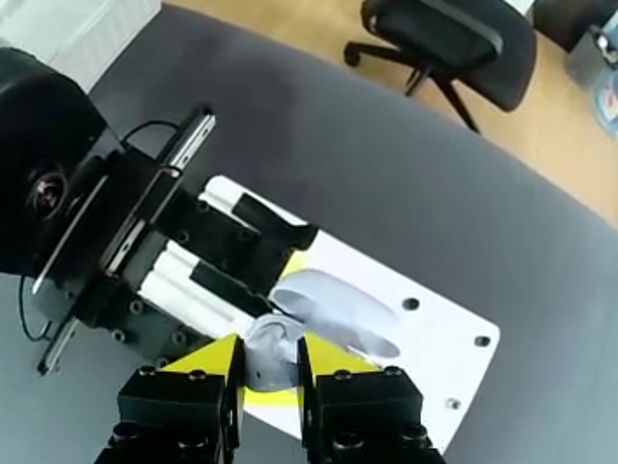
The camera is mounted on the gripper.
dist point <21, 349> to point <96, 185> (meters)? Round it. About 0.26 m, straight-line.
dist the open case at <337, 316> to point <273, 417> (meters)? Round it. About 0.20 m, straight-line.
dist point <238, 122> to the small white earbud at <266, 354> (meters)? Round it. About 0.27 m, straight-line.
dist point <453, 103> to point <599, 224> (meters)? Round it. About 0.93 m, straight-line.
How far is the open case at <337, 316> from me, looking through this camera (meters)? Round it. It's about 0.11 m away.
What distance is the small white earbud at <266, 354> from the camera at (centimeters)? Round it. Roughly 11 cm from the viewpoint.
